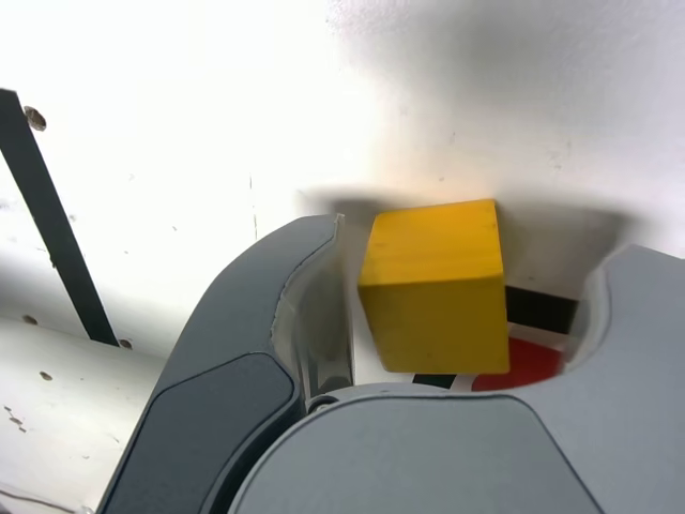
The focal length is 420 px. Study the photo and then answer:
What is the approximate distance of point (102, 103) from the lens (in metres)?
0.148

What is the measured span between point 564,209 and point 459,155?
3.9 centimetres

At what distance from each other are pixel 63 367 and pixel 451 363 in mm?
273

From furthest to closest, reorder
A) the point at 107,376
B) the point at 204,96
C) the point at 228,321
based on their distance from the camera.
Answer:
the point at 107,376
the point at 204,96
the point at 228,321

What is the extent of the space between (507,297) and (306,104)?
0.339 ft

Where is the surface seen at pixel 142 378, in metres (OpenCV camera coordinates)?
(-0.126, 0.077, 0.266)

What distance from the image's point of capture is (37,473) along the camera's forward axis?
1.481 feet

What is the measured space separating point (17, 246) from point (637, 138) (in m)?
0.267

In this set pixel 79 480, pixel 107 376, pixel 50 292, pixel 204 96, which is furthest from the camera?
pixel 79 480

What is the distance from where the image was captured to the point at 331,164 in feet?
0.471

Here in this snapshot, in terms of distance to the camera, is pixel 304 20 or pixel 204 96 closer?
pixel 304 20

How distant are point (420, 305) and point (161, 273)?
134mm

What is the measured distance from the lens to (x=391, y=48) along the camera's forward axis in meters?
0.117

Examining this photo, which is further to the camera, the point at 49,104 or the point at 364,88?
the point at 49,104

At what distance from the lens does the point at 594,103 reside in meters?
0.114

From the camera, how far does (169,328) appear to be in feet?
0.736

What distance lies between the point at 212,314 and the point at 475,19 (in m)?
0.099

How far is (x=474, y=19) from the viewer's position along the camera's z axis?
109 mm

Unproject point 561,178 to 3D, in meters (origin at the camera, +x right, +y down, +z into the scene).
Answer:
(0.069, -0.025, 0.129)

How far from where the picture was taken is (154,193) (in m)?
0.169

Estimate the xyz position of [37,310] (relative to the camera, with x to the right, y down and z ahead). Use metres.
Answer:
(-0.178, 0.031, 0.244)

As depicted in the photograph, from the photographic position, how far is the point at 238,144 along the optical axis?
0.481 feet

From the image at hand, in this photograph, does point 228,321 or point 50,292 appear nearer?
point 228,321
